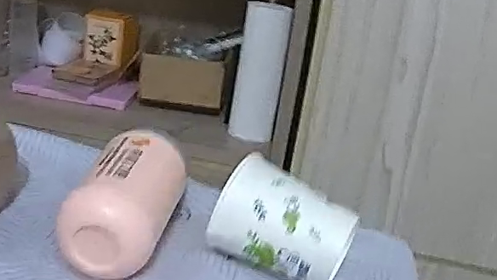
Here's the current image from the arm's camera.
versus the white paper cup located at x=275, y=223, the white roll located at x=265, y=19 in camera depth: farther
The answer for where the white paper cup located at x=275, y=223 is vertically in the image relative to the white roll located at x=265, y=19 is down.
